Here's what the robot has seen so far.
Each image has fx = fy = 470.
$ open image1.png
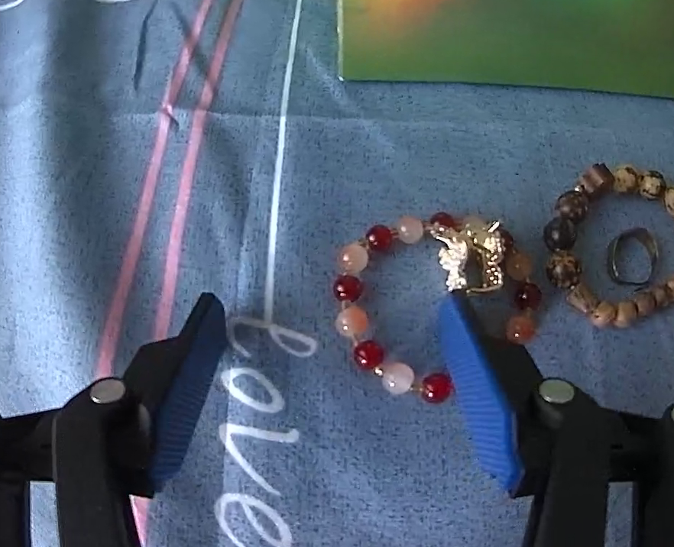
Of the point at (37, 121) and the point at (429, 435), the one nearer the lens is the point at (429, 435).
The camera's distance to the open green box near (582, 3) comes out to 0.122 metres.
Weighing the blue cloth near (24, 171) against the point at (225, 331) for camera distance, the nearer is the point at (225, 331).
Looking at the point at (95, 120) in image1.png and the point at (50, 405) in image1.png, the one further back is the point at (95, 120) in image1.png.
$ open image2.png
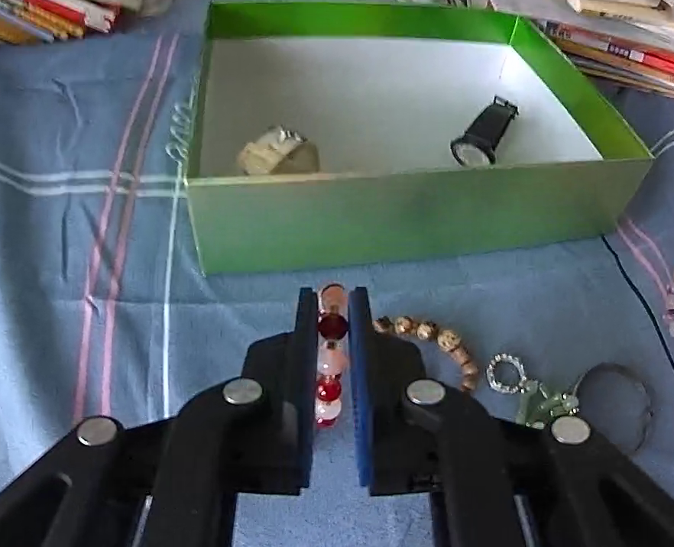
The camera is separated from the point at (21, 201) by 0.266 metres.
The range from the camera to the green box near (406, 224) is 0.241 metres.
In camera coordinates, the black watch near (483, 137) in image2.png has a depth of 0.294 metres.
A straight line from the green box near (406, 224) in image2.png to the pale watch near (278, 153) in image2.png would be 0.075 metres long.
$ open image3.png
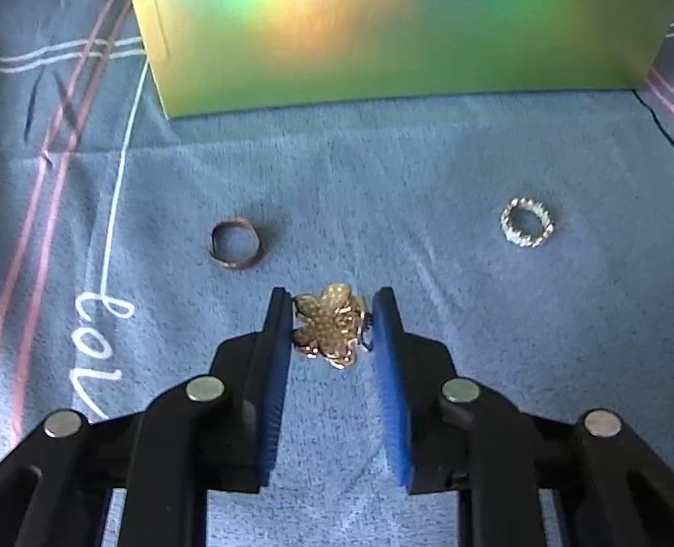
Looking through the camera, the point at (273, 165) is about 0.196 metres away.
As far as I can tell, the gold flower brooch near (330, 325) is 0.125 metres from the camera.
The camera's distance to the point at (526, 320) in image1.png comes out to 0.127 metres.
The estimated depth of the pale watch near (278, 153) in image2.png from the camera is 0.229 metres.
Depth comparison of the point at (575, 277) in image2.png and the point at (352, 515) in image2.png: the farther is the point at (575, 277) in image2.png.
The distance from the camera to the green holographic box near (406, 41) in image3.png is 0.185 metres.
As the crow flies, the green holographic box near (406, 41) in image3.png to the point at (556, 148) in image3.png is 0.089 metres.
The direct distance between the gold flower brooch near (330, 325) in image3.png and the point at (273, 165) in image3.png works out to 0.096 metres.
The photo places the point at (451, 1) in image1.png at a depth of 0.128 metres.
